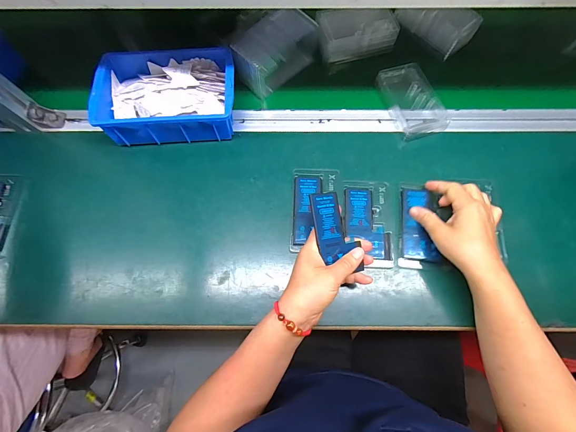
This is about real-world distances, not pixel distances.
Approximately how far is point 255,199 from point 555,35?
831 millimetres

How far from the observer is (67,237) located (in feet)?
1.419

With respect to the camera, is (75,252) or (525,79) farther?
(525,79)

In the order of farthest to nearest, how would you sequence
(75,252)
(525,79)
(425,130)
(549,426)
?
(525,79), (425,130), (75,252), (549,426)

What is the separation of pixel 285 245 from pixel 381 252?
0.438 ft

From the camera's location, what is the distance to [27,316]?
409 mm

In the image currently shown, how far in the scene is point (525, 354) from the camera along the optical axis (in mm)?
320

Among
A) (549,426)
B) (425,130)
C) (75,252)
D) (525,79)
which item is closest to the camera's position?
(549,426)

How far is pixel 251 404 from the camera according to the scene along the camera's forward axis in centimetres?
32.4

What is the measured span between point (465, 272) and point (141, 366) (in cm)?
105.7

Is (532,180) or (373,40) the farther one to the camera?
(373,40)

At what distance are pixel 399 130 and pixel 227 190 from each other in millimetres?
286

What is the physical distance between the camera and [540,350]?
321 mm

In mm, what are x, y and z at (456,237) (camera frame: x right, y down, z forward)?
(205, 26, 358)

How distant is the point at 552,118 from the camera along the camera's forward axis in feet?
1.554

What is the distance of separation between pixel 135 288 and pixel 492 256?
0.452 meters

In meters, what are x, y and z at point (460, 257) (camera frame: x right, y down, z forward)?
(0.208, 0.051, 0.356)

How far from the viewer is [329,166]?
1.468 feet

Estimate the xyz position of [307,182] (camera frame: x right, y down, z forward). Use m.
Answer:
(0.029, -0.050, 0.439)

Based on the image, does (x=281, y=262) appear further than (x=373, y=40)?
No

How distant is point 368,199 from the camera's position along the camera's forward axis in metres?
0.431

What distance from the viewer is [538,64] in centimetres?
71.6

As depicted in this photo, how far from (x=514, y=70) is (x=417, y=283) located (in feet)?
2.176
